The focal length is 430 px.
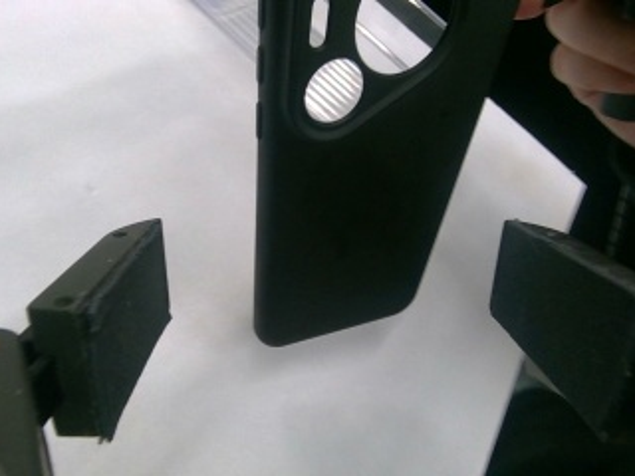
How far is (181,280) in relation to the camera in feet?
0.67

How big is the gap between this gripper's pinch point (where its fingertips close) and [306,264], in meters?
0.04

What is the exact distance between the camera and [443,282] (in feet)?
0.96

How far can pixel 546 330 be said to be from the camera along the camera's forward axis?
90 mm

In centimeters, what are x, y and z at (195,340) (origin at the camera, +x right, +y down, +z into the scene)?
(-5.6, 4.7, 19.4)

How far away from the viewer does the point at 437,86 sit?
0.417 feet

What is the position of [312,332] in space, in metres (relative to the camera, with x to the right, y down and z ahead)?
(-0.002, 0.039, 0.180)

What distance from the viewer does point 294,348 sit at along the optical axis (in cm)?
21.6

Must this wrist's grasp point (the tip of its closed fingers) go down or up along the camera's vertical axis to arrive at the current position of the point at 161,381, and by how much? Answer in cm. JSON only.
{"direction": "down", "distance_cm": 5.5}

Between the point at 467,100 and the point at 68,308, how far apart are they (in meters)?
0.12

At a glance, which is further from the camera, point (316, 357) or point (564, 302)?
point (316, 357)

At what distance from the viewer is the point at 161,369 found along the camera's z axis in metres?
0.18

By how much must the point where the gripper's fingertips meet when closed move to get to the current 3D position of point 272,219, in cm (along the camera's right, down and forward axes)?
(-1.6, -1.2, 2.3)

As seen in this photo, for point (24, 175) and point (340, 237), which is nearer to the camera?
point (340, 237)

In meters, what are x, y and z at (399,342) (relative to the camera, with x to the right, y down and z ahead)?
(0.046, 0.060, 0.250)

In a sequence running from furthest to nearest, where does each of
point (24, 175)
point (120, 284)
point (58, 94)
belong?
point (58, 94)
point (24, 175)
point (120, 284)

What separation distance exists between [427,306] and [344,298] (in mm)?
118

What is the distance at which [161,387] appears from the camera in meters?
0.18

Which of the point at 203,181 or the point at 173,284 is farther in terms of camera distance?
the point at 203,181

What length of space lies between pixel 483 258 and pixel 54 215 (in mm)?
278

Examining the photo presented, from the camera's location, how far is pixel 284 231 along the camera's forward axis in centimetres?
14.0

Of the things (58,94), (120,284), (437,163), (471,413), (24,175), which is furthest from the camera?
(471,413)

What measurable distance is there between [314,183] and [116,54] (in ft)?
0.67

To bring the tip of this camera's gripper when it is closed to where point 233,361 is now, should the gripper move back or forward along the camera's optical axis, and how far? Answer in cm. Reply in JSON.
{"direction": "forward", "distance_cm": 8.4}

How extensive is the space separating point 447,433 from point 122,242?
0.692ft

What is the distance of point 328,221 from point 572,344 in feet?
0.26

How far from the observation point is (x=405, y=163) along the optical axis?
0.462 ft
